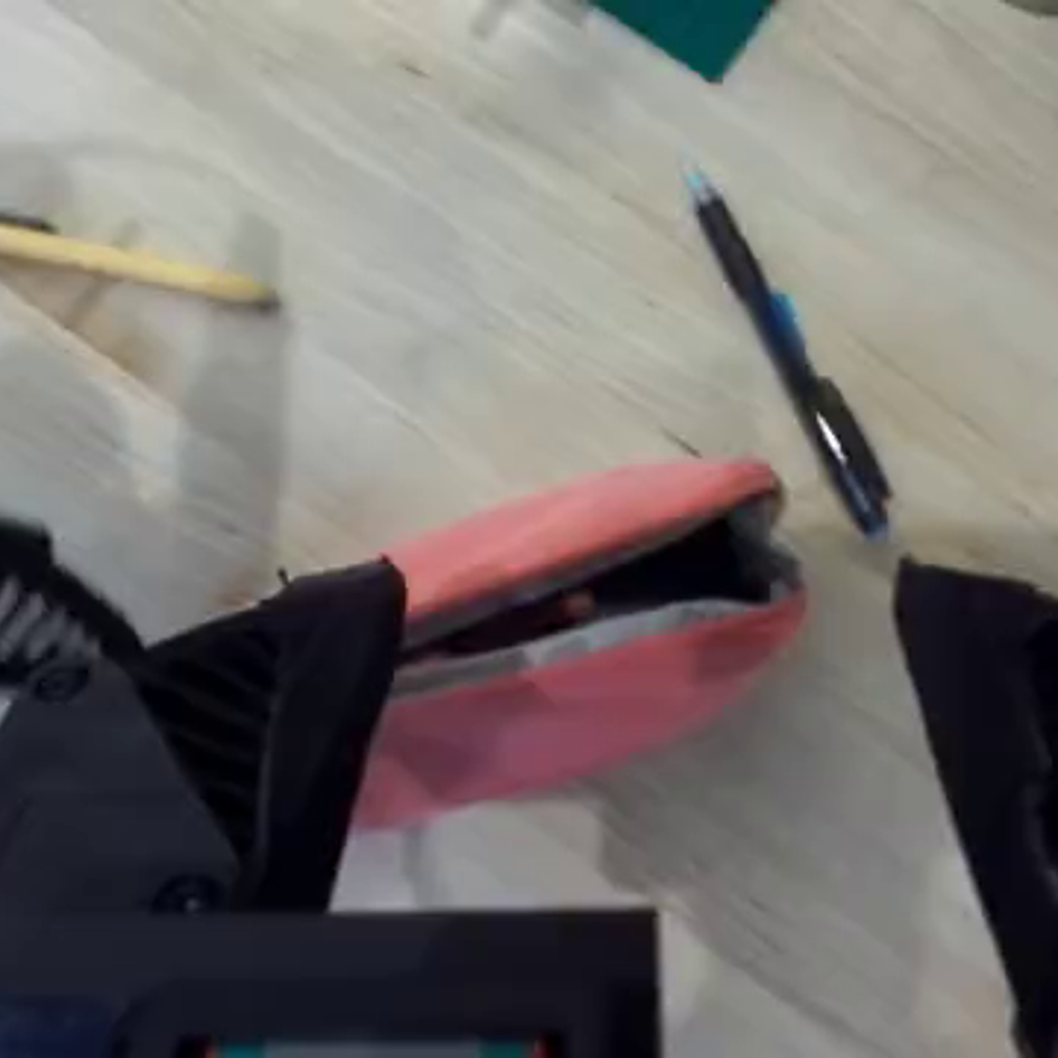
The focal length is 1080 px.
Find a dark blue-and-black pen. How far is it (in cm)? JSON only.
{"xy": [783, 348], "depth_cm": 36.8}
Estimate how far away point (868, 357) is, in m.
0.374
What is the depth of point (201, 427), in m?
0.376
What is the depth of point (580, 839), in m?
0.366
